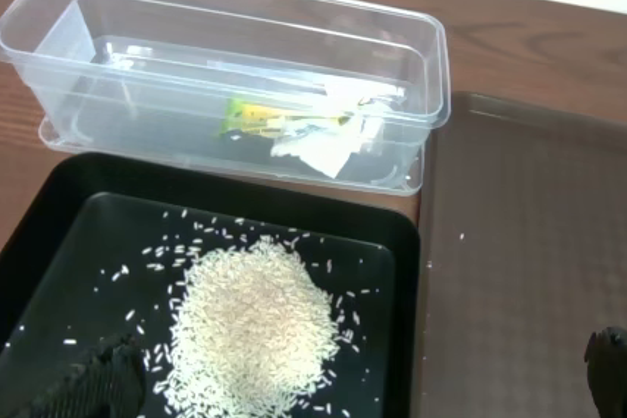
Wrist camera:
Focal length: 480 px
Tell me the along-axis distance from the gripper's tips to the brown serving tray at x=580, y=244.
28.6 cm
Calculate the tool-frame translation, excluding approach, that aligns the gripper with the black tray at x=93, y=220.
Left: 20.6 cm; down: 11.0 cm
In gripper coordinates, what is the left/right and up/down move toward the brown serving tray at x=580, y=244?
Right: 19.2 cm; down: 15.9 cm
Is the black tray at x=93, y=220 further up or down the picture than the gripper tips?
Up
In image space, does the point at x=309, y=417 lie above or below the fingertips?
Below
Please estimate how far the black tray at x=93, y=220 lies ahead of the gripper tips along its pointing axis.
24.1 cm
